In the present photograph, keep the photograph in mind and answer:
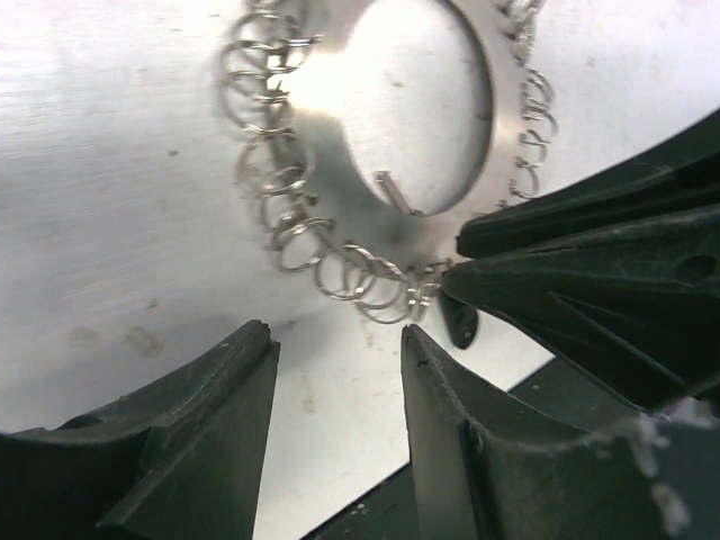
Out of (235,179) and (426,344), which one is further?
(235,179)

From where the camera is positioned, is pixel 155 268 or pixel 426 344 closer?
pixel 426 344

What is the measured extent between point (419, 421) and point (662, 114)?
13.95 inches

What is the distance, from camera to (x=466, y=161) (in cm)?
22.5

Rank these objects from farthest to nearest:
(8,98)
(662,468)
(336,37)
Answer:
(336,37), (8,98), (662,468)

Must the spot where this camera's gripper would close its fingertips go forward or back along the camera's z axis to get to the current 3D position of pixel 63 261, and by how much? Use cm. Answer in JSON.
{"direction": "back", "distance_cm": 2.2}

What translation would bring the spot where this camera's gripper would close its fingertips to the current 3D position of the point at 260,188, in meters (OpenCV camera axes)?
(-0.025, -0.046, 0.012)

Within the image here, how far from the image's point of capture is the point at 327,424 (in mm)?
199

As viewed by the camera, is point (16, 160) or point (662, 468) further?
point (16, 160)

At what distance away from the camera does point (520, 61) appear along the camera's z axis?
9.33 inches

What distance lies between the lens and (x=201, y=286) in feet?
0.504

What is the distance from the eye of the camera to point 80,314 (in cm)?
13.2

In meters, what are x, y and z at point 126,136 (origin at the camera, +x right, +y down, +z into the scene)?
(-0.064, -0.037, 0.132)

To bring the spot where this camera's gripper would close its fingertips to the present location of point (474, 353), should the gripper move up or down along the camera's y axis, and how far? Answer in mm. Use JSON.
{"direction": "down", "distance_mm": 25}

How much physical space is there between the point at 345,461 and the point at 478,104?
0.560 ft

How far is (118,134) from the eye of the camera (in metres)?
0.131

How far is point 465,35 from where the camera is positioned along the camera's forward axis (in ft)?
0.689

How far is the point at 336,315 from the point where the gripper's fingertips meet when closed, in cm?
4.3

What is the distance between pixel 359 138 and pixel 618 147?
8.68 inches

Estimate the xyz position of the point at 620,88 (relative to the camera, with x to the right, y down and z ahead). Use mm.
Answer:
(164, -114, 308)

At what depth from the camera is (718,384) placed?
0.141 meters

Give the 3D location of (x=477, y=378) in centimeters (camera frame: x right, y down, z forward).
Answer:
(2.4, 2.2, 9.8)

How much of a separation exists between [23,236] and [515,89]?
215 mm

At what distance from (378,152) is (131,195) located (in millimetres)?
94

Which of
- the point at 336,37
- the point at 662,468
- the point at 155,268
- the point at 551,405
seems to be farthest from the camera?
the point at 551,405

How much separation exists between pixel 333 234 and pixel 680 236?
0.109m

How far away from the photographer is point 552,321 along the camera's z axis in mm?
164
